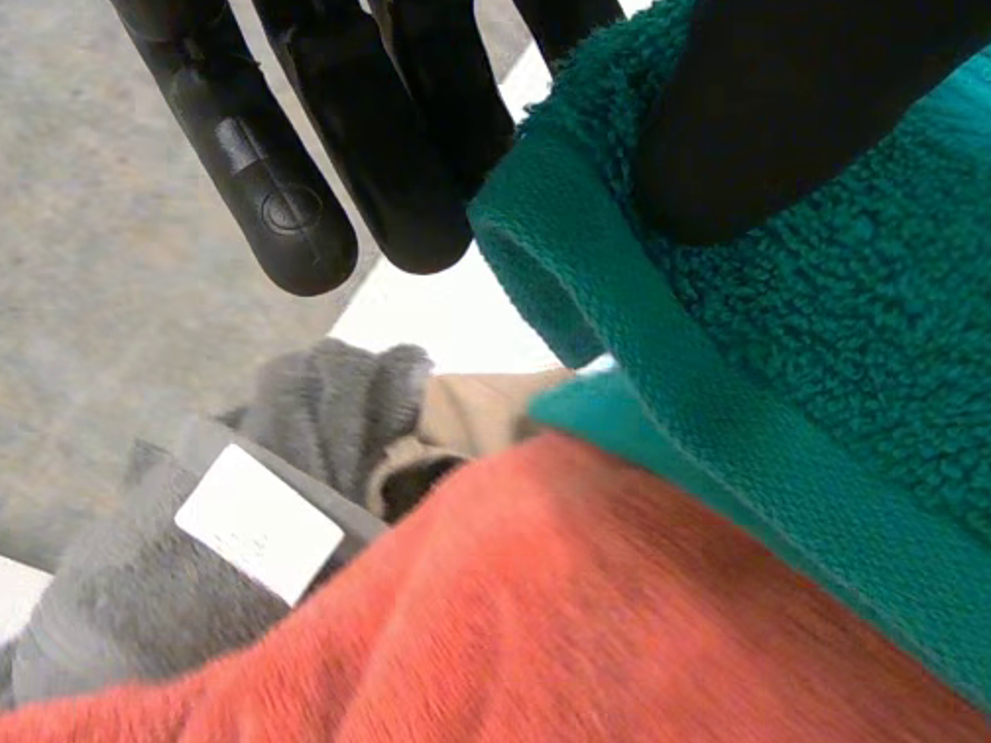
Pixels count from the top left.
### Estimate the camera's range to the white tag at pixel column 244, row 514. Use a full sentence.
The camera sees the white tag at pixel column 244, row 514 at a depth of 23.4 centimetres.

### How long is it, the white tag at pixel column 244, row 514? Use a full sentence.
At full length, the white tag at pixel column 244, row 514 measures close to 4.6 centimetres.

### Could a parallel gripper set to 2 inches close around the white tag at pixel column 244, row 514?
Yes

